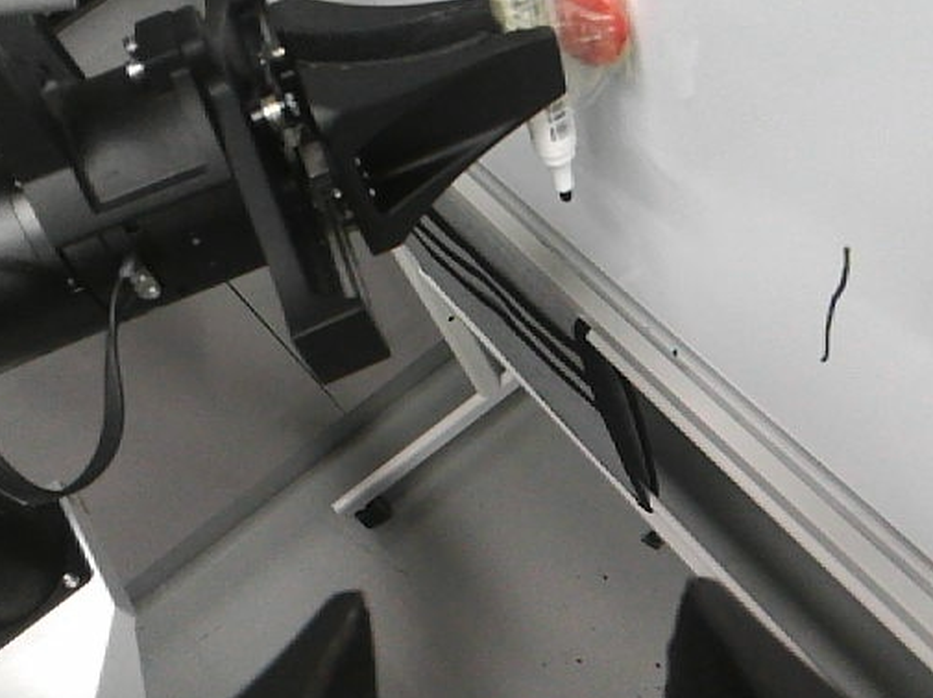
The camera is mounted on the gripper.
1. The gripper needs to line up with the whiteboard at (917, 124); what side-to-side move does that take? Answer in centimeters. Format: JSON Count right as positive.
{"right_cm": 8.1}
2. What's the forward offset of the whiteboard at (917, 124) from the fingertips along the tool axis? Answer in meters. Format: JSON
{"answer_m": 0.097}
